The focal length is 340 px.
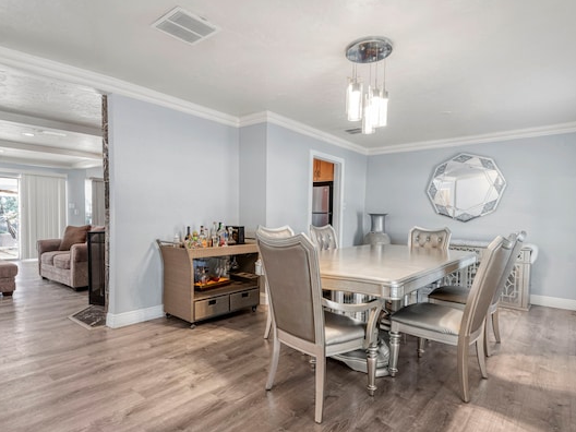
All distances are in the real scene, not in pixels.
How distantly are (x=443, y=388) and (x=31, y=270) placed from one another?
7256mm

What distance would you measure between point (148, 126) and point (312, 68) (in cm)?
175

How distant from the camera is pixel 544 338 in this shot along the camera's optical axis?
332 centimetres

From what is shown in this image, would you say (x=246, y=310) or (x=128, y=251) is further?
(x=246, y=310)

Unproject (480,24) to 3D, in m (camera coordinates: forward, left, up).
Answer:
(2.25, -1.21, 1.21)

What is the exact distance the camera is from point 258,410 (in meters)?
1.92

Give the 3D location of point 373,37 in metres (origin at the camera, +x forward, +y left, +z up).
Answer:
(2.37, -0.58, 1.21)

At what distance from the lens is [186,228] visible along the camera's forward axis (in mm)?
3811

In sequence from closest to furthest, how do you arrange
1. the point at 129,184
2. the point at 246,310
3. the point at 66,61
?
the point at 66,61 < the point at 129,184 < the point at 246,310

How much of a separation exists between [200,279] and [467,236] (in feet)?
13.2

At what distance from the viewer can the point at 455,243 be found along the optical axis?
16.0ft

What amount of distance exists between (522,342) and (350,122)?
9.95ft

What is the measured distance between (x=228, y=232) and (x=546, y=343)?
10.9ft

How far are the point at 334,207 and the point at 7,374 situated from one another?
452 cm

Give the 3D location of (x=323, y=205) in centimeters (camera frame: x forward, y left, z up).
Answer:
(591, -60, 17)

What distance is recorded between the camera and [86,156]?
6601 millimetres

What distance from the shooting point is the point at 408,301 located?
3922 millimetres

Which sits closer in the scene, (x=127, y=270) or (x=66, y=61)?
(x=66, y=61)

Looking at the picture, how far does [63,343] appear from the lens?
2.77 metres

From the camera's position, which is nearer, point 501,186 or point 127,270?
point 127,270

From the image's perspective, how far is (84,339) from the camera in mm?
2856

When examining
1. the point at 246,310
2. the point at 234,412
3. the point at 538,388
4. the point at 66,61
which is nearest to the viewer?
the point at 234,412

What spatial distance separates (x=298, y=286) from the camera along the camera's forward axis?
1849 millimetres
